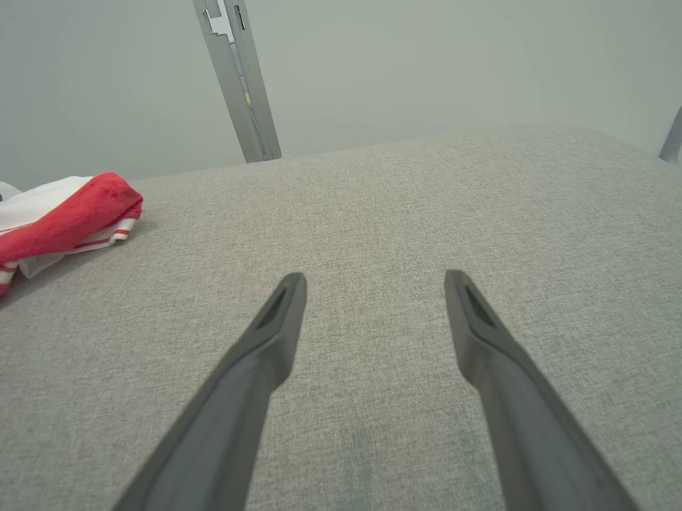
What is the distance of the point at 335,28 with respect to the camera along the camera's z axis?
0.596 meters

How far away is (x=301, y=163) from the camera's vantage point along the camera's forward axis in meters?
0.400

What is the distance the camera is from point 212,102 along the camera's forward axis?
2.132ft

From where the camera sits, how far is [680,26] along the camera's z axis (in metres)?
0.640

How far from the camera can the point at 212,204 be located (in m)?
0.328

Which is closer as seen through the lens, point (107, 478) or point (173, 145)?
point (107, 478)

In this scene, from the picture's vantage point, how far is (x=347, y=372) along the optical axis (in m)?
0.178

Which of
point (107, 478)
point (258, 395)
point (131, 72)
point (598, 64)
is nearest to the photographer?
point (258, 395)

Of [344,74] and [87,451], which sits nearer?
[87,451]

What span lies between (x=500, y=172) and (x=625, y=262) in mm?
139

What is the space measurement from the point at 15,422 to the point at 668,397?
0.321 m

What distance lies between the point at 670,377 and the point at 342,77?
2.124 ft

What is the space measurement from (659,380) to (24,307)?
38.0cm

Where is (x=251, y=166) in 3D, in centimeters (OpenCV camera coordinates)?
(-10.5, -10.5, 41.8)

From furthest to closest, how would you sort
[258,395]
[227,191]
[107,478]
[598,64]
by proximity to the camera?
1. [598,64]
2. [227,191]
3. [107,478]
4. [258,395]

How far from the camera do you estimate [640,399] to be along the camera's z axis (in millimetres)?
151

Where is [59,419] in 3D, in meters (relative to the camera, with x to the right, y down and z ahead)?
(-0.141, 0.082, 0.177)

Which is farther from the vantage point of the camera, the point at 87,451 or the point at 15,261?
the point at 15,261

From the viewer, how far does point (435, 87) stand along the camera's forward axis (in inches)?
26.51

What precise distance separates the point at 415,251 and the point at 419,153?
18.1 cm

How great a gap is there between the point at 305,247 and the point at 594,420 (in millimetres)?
193

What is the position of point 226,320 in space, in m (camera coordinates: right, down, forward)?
(-0.068, 0.039, 0.211)

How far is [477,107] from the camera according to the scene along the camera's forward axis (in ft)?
2.323
